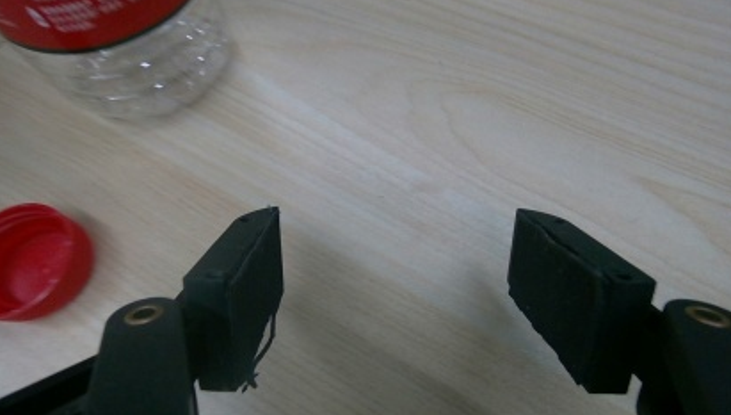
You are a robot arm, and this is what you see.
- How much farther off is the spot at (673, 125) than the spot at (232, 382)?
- ~68 millimetres
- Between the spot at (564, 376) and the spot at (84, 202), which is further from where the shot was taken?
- The spot at (84, 202)
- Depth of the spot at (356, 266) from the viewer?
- ~115 millimetres
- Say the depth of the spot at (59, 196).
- ~126 millimetres
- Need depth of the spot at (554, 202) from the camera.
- ~123 millimetres
